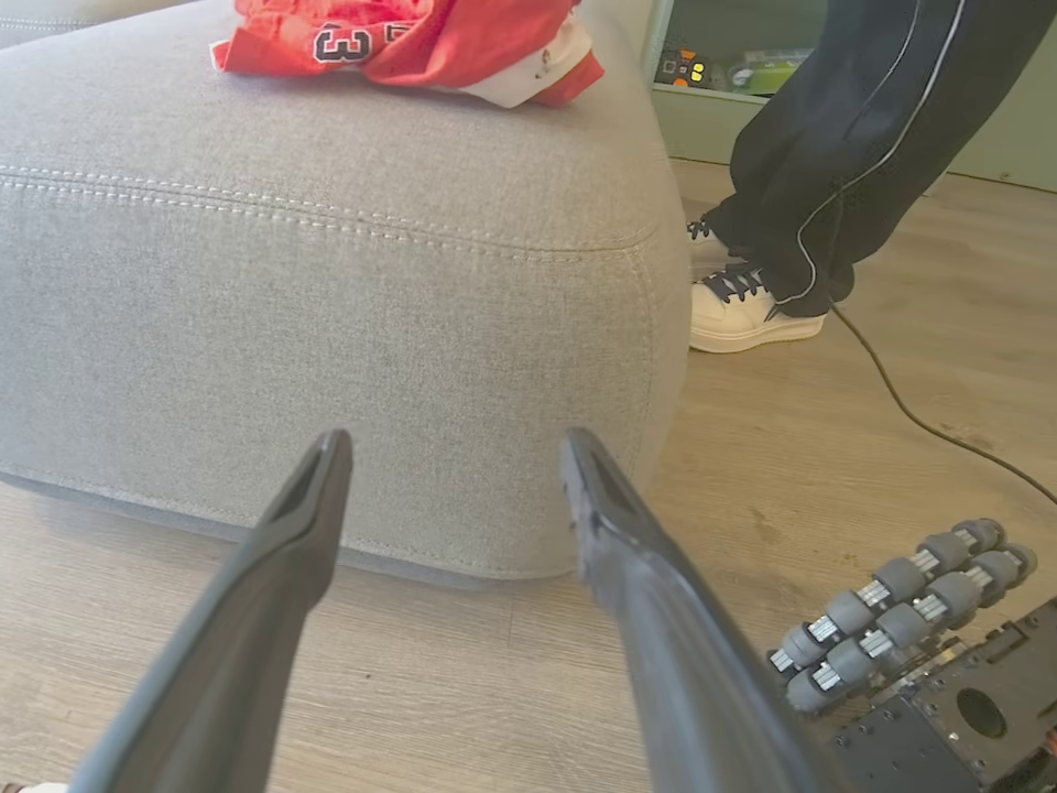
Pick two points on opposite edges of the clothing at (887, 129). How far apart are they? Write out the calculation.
True span ≈ 20.4 cm
Opposite edges: (803, 64), (942, 172)
Span in the image = √((942 − 803)² + (172 − 64)²) = 176 px
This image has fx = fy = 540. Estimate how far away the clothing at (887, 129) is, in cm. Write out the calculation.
Distance = focal length × true span ÷ span in the image = 540 × 20.4 ÷ 176 = 62.6 cm
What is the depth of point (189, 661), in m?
0.060
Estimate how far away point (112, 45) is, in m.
0.354
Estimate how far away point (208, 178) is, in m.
0.256
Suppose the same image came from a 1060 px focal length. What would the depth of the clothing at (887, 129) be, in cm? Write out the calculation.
Distance = focal length × true span ÷ span in the image = 1060 × 20.4 ÷ 176 = 122.9 cm
